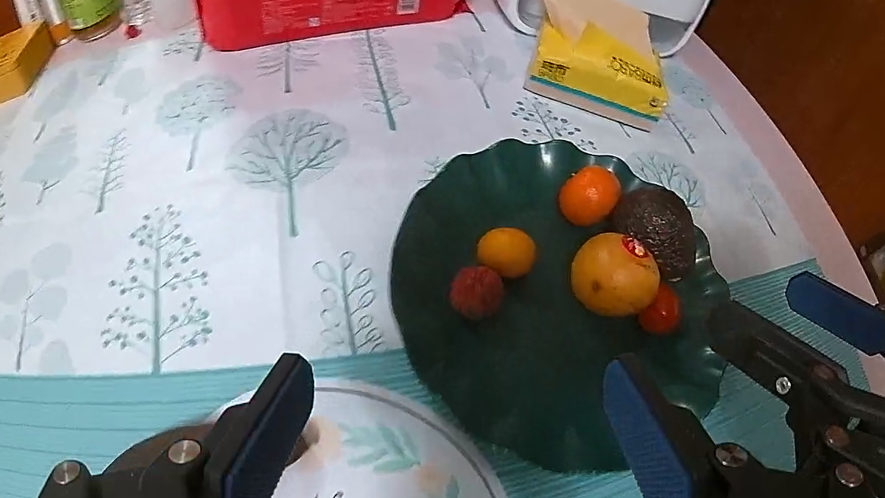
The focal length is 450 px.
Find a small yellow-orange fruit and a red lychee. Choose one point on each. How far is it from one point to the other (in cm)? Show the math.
Small yellow-orange fruit: at (506, 250), depth ≈ 27.3 cm
Red lychee: at (476, 291), depth ≈ 25.7 cm
Gap in the image plane ≈ 2.9 cm
Depth gap = 27.3 - 25.7 = 1.6 cm
Straight-line distance = √(gap in the image plane² + depth gap²) = √(2.9² + 1.6²) = 3.3 cm
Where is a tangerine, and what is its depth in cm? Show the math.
Location: (590, 195)
Edge pixels: (566, 219), (613, 172)
Size in the image = √((613 - 566)² + (219 - 172)²) = 66 px
Real size ≈ 4.7 cm
Depth = focal length · real size / size in the image = 450 · 4.7 / 66 = 32.0 cm
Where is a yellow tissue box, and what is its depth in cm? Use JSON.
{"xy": [596, 68], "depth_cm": 37.6}
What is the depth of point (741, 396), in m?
0.27
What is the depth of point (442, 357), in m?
0.25
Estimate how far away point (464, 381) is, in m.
0.24
